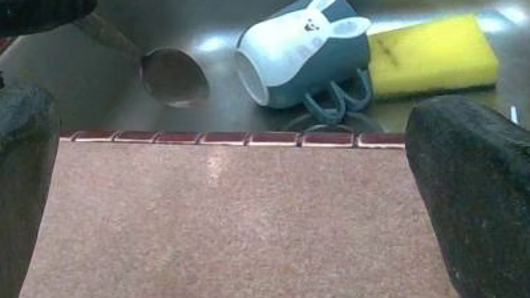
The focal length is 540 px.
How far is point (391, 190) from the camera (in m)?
0.163
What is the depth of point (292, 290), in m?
0.144
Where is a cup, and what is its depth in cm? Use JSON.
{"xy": [307, 53], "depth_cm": 42.1}
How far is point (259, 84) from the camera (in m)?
0.437
